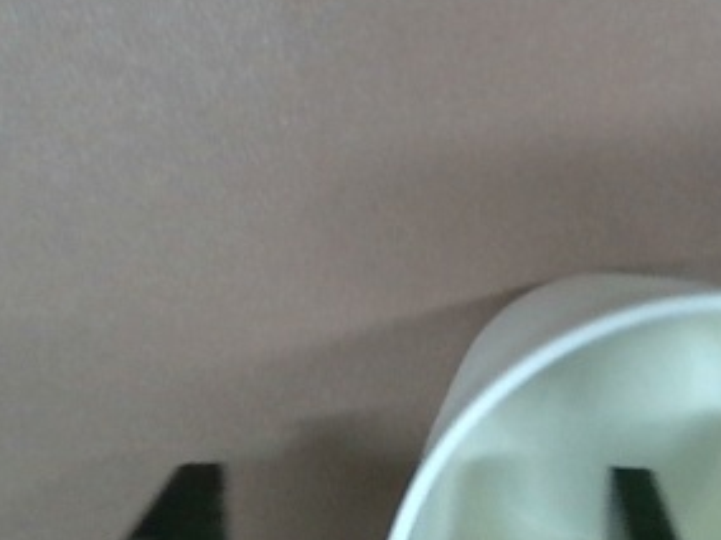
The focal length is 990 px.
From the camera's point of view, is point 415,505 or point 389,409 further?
point 389,409

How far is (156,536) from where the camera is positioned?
142 mm

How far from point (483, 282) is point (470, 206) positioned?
0.58 inches

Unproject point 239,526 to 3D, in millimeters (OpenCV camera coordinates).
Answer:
(-23, 49, 199)

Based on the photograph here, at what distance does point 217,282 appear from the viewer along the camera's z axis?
0.193m

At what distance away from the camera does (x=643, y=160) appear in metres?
0.183

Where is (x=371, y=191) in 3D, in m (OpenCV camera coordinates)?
(0.002, -0.015, 0.188)

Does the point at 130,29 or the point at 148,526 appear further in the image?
the point at 130,29

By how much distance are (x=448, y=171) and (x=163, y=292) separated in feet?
0.193

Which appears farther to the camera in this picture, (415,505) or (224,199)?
(224,199)

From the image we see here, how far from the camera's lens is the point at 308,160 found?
188mm

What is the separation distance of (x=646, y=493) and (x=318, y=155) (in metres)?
0.085

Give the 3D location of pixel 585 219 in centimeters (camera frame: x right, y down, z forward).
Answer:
(4.3, -1.0, 18.5)

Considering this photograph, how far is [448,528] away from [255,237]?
0.064 meters

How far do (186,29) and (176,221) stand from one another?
0.036 meters

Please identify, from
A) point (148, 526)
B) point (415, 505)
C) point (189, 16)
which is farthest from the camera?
point (189, 16)

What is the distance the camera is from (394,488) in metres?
0.196

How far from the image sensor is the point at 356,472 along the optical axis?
0.196m

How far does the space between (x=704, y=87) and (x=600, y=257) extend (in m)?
0.038

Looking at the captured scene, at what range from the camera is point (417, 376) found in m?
0.192

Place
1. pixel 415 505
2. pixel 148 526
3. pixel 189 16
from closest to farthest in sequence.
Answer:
pixel 415 505, pixel 148 526, pixel 189 16

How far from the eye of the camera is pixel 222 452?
0.198 meters

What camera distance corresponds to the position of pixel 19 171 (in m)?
0.193
